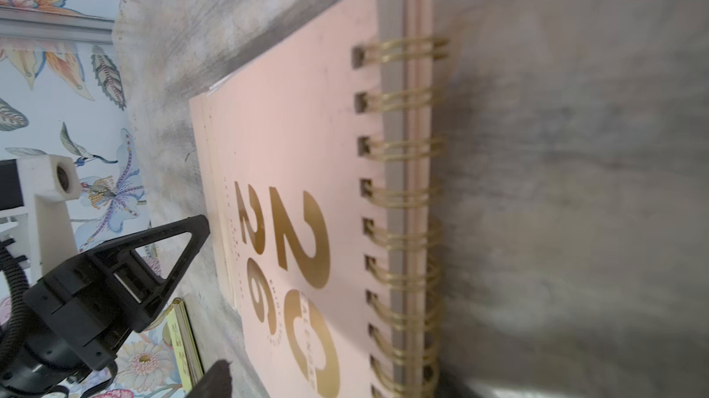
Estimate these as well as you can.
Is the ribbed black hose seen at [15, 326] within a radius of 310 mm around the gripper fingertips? Yes
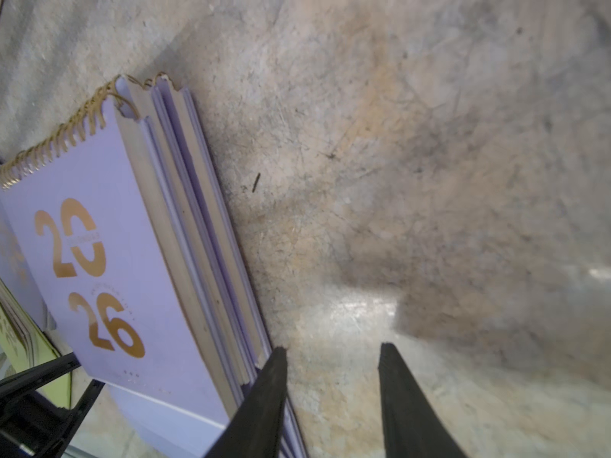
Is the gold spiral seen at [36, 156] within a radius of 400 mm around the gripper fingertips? Yes
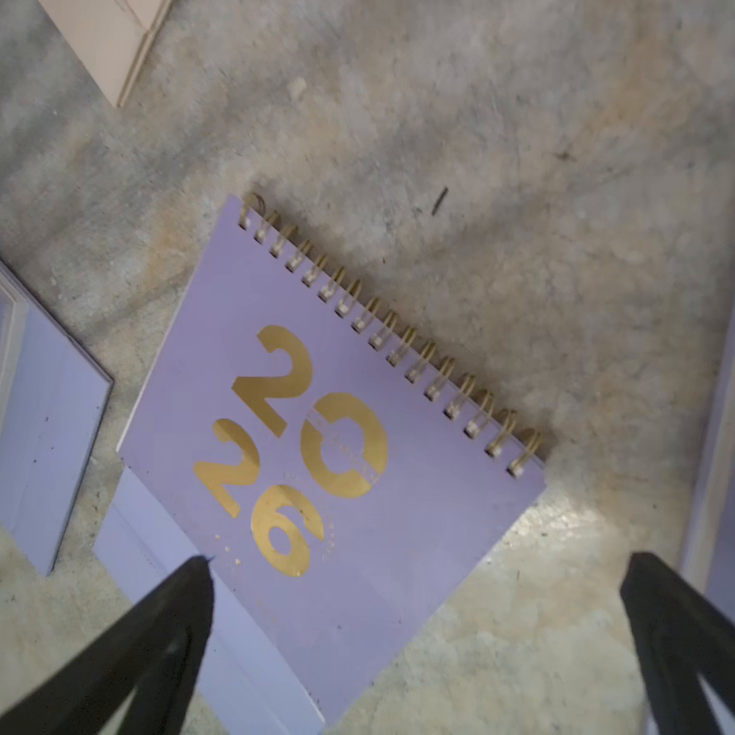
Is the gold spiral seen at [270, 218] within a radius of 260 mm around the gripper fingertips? Yes
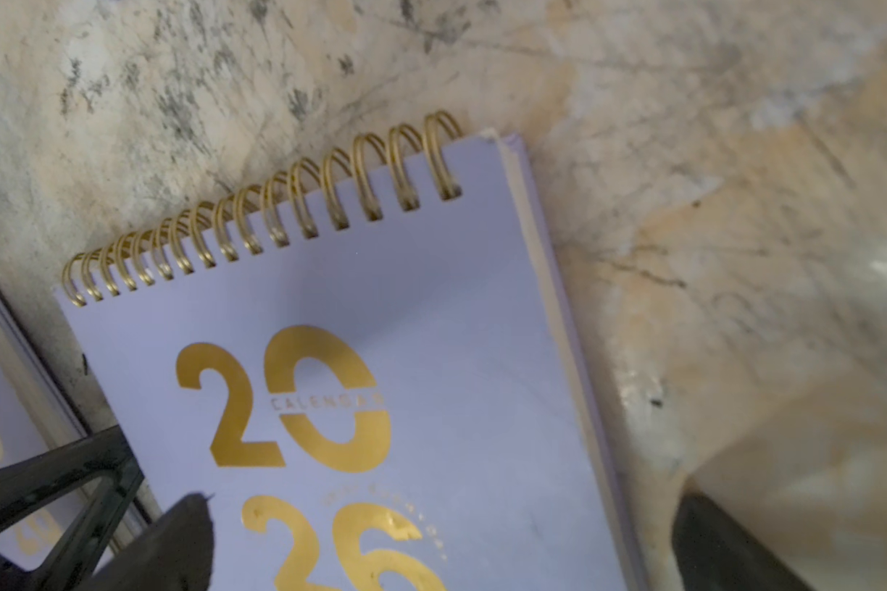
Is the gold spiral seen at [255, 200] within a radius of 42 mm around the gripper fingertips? No
